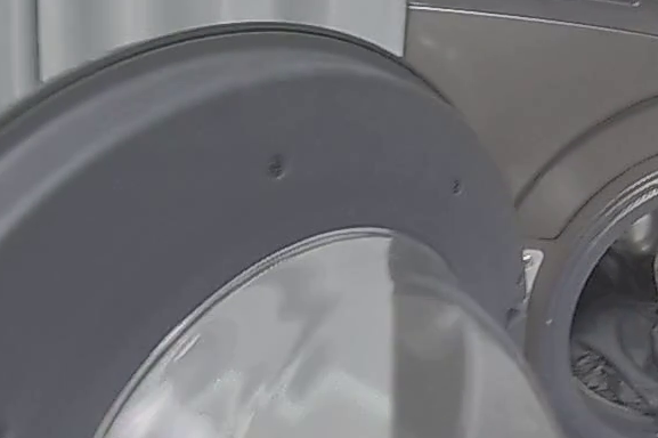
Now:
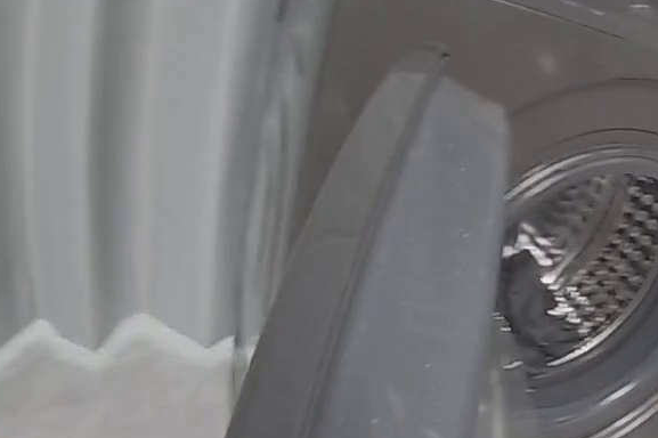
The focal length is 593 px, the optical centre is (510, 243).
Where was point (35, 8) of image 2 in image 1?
hidden
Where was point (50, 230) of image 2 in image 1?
hidden
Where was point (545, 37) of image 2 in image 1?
[610, 51]
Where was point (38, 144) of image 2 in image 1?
hidden
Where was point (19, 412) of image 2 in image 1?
out of view
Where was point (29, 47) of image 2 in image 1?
hidden
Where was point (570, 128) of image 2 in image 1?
out of view
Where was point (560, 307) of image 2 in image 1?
out of view
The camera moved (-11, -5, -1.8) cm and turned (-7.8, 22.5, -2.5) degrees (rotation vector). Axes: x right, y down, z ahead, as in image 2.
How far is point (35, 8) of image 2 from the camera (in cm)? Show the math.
In image 1: hidden, so can't triangulate
Depth by eye ≈ 64.5 cm
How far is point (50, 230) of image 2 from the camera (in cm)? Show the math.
In image 1: hidden, so can't triangulate
Depth by eye ≈ 79.0 cm
